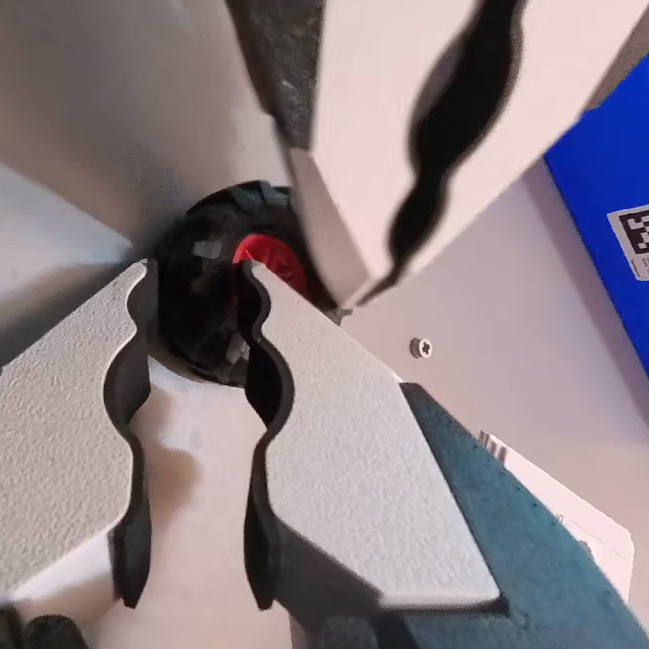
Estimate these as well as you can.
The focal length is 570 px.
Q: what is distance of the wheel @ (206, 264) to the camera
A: 5.5 in.
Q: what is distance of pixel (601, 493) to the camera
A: 12.4 in.
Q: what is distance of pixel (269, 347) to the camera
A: 4.0 in.
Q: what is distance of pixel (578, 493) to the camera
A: 11.9 in.
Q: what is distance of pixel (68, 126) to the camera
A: 5.5 in.
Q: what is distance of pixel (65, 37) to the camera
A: 5.6 in.
